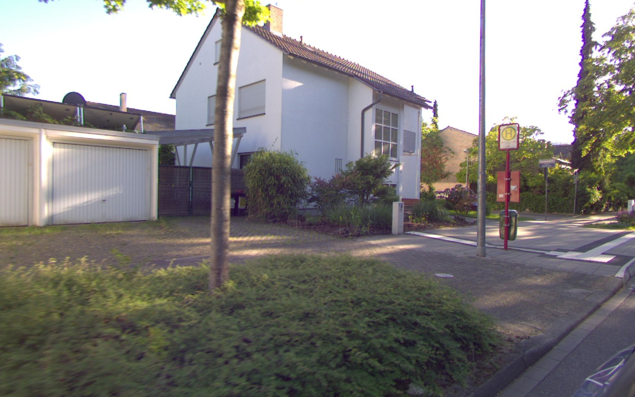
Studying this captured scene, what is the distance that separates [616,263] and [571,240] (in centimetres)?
364

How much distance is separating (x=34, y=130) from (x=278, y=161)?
6.79 meters

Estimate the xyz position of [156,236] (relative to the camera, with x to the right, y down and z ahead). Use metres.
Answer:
(-3.78, 0.85, 8.69)

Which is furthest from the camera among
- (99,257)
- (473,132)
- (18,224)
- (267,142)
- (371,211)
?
(473,132)

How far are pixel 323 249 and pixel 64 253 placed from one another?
491cm

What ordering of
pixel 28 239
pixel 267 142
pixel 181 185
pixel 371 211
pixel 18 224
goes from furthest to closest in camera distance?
pixel 267 142, pixel 181 185, pixel 371 211, pixel 18 224, pixel 28 239

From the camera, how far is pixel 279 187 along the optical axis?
43.5 feet

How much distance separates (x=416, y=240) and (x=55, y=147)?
9.72m

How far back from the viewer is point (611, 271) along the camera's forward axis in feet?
23.6

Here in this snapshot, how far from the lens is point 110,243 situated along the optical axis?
24.6 ft

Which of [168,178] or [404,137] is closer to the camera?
[168,178]

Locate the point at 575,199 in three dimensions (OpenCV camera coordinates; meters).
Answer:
(17.88, 0.07, 27.41)

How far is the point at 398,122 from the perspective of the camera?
18599 millimetres

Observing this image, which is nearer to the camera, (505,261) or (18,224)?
(505,261)

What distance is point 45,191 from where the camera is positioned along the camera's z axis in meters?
9.30

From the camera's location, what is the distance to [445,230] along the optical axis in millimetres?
12526

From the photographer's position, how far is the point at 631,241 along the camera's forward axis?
36.8 ft

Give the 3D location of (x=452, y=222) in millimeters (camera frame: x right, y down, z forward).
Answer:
(5164, 862, 14876)

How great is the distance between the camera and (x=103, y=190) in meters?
10.3

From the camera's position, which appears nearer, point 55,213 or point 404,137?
point 55,213

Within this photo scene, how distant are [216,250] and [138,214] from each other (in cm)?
488

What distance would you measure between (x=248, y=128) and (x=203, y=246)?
9.38 meters

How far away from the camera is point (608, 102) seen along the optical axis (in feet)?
105
